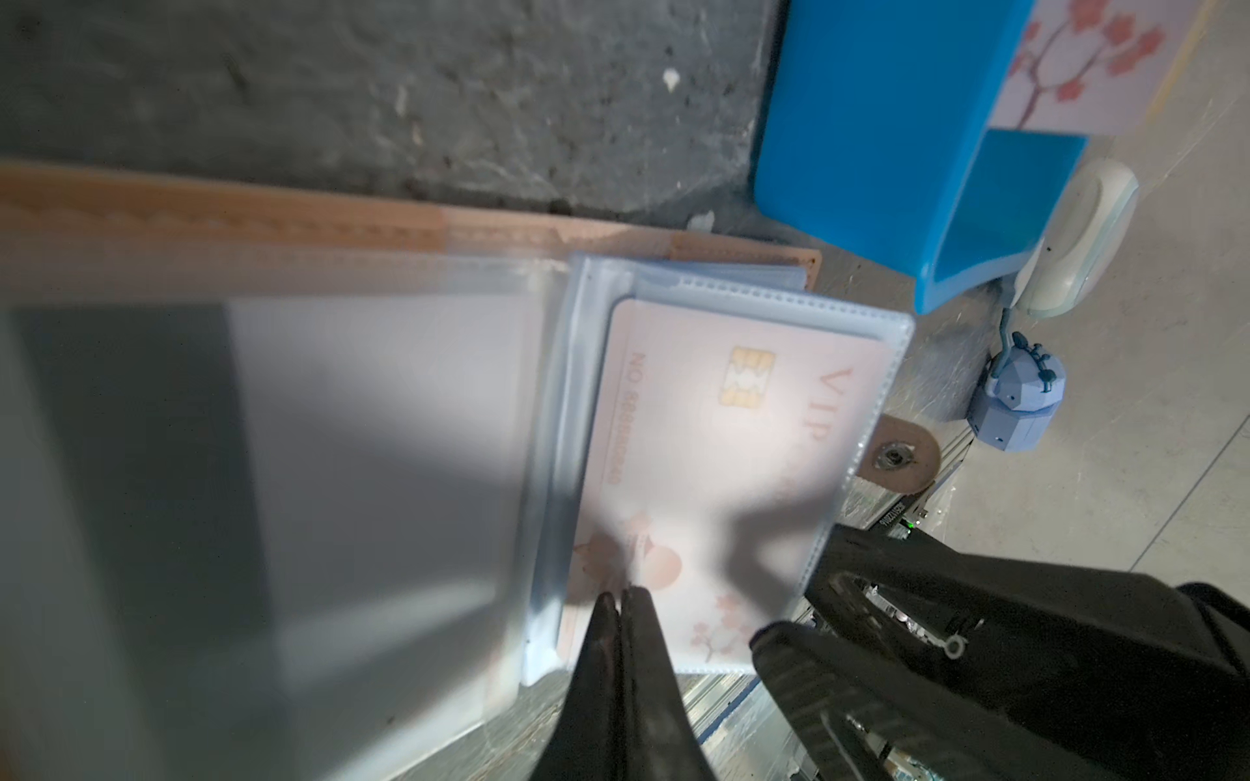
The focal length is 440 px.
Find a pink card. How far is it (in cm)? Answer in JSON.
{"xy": [736, 408], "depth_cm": 8.4}
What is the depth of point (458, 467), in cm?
7.5
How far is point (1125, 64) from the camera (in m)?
0.066
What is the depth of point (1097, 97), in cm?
6.8
